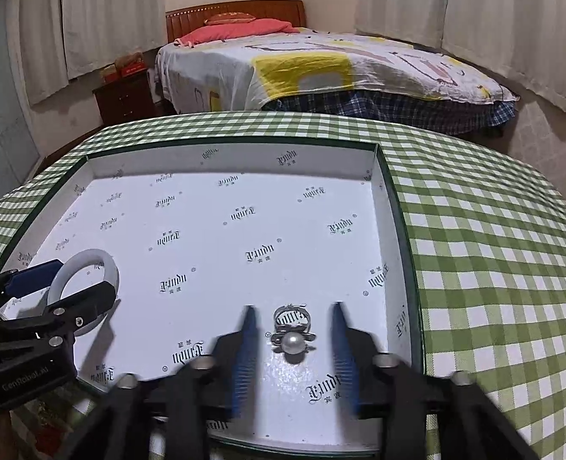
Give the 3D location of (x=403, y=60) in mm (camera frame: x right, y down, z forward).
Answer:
(383, -567, 652)

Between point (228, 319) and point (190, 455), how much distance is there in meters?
0.10

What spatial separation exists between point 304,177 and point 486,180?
0.765 ft

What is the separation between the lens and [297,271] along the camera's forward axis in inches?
6.17

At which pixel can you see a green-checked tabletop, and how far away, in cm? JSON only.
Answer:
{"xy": [503, 261], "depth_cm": 15.2}

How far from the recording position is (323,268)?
15.7 cm

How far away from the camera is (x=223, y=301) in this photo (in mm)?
143

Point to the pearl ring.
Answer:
(293,333)

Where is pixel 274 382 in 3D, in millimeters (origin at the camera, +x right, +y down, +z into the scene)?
(-5, 73, 110)

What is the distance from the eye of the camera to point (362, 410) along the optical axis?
6.0cm

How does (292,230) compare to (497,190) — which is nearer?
(292,230)

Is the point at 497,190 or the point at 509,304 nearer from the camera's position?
the point at 509,304

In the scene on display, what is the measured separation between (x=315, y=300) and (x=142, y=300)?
0.355 feet

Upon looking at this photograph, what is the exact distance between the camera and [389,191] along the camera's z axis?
0.16 meters

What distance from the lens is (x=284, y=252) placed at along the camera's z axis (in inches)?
6.61

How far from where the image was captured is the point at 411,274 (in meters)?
0.11

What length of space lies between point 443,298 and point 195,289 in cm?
15.5

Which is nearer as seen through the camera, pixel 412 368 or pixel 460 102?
pixel 412 368

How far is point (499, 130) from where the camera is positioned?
102.6cm
